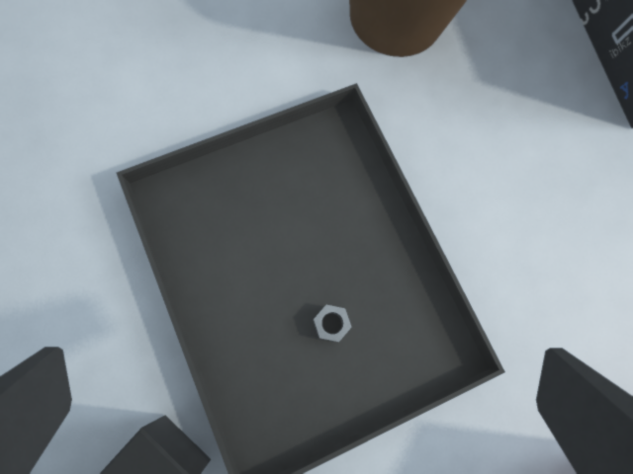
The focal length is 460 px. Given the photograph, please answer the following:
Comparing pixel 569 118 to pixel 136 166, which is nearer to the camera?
pixel 136 166

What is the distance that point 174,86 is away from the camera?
0.843 feet

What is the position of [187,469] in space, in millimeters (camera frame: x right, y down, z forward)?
(-51, 91, 180)

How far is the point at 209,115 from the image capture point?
0.254 meters

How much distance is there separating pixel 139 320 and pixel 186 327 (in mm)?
24

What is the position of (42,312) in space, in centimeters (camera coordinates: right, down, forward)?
(-13.4, 3.7, 22.4)

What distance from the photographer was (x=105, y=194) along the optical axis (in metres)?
0.240

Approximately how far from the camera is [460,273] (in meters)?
0.241

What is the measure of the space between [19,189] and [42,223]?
0.91 inches

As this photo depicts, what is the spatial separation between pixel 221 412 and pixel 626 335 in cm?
20.9

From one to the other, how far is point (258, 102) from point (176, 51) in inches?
2.22

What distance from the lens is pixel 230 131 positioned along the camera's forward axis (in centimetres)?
23.6

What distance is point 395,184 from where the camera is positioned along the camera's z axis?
0.809 feet

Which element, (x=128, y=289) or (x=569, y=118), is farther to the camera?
(x=569, y=118)

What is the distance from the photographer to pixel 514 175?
0.839 feet

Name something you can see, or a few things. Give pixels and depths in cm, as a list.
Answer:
- tray [290, 256]: 23.5 cm
- nut [342, 317]: 22.0 cm

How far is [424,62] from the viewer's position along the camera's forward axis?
0.884ft
